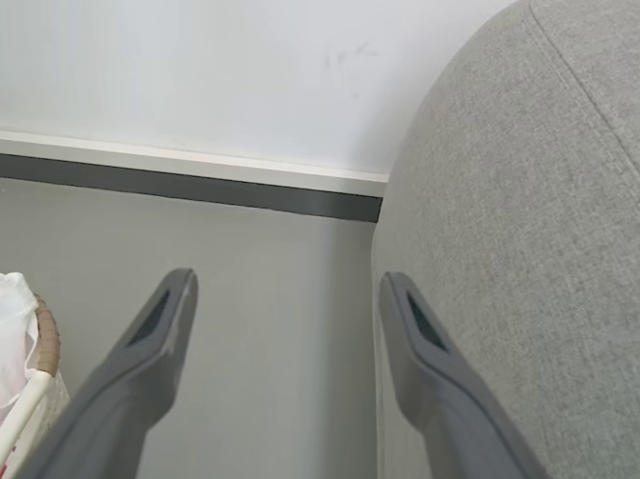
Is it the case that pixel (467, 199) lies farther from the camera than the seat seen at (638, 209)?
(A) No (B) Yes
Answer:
B
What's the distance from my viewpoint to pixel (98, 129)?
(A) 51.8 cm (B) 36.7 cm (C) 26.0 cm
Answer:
A
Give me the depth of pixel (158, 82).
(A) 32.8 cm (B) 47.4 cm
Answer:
B
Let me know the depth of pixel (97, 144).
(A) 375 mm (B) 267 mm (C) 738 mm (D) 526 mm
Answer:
D
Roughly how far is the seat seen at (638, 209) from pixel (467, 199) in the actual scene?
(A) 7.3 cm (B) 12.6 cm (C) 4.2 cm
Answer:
A
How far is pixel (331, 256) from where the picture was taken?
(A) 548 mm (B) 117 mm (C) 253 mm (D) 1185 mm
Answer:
A
